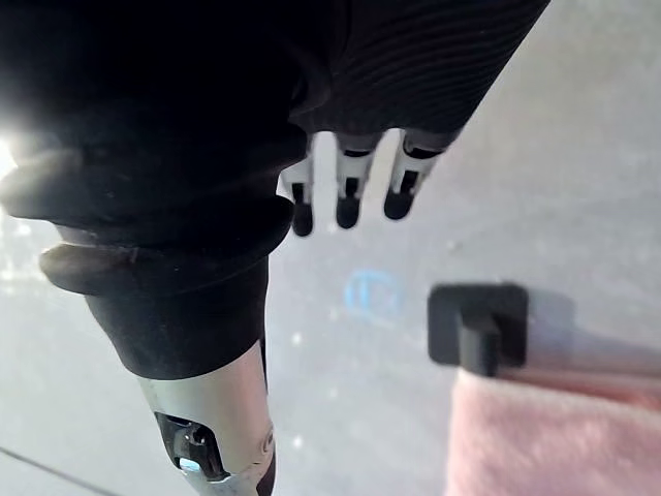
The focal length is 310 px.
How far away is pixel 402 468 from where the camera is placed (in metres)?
0.280

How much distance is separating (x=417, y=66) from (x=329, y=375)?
0.277m

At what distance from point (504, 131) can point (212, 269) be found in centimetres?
23.1

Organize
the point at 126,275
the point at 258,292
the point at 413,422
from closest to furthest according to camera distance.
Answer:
the point at 126,275 → the point at 258,292 → the point at 413,422

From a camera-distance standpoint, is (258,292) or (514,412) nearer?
(258,292)

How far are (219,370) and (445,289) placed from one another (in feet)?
0.665

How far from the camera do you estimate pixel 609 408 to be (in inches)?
8.22

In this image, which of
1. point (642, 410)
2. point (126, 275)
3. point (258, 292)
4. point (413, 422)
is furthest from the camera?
point (413, 422)

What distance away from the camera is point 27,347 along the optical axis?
0.478m

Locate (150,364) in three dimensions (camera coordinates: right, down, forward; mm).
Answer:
(-41, 25, 74)

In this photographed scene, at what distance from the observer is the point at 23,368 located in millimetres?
492

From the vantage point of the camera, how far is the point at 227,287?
6.9 cm

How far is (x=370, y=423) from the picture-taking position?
287 mm

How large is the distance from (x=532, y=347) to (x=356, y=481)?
8.12 inches

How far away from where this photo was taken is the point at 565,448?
0.733 feet

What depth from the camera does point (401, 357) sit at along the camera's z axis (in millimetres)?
265

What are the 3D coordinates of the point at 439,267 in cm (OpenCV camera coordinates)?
(9.1, 0.5, 24.2)

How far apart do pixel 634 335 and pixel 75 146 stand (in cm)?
29.1

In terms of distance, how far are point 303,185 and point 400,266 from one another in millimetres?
137

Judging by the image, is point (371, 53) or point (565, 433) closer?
point (371, 53)

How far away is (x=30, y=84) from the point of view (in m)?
0.038

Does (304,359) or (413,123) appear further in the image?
(304,359)

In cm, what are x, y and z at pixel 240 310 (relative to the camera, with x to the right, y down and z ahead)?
(-2.0, 1.2, 7.5)
